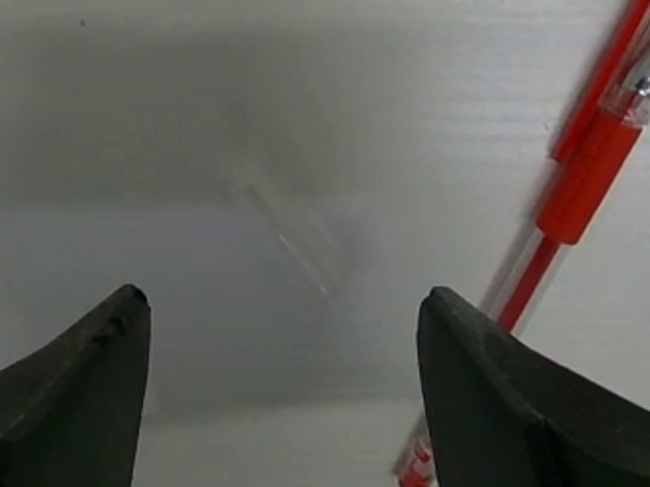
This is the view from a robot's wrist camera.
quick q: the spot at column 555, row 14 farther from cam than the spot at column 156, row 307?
Nope
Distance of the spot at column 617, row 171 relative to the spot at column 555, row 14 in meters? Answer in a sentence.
Going straight from the spot at column 555, row 14 to the spot at column 617, row 171 covers 0.036 m.
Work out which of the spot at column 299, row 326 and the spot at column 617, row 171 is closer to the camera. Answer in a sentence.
When the spot at column 299, row 326 and the spot at column 617, row 171 are compared by distance to the camera, the closer is the spot at column 617, row 171.
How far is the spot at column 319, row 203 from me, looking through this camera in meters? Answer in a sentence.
The spot at column 319, row 203 has a depth from the camera of 0.175 m.
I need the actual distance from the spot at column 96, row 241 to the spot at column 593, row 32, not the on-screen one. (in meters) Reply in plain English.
Straight-line distance, the spot at column 96, row 241 to the spot at column 593, row 32: 0.117 m.
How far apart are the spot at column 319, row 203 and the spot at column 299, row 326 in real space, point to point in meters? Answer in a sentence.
Measured in 3D, the distance from the spot at column 319, row 203 to the spot at column 299, row 326 is 0.034 m.
